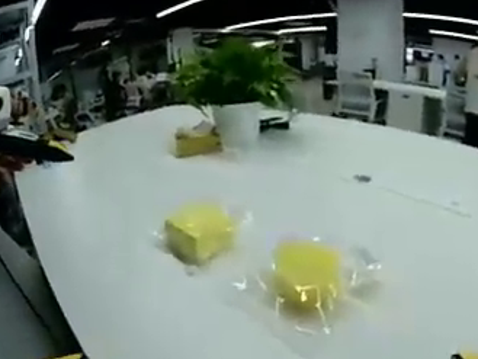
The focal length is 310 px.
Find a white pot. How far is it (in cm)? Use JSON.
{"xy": [234, 121], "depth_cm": 84.6}
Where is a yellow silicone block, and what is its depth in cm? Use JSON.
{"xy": [199, 230], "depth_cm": 40.3}
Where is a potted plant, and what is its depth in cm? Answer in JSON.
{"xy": [239, 77], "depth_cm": 78.0}
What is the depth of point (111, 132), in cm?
134.0
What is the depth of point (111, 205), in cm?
58.8
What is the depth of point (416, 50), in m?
4.589
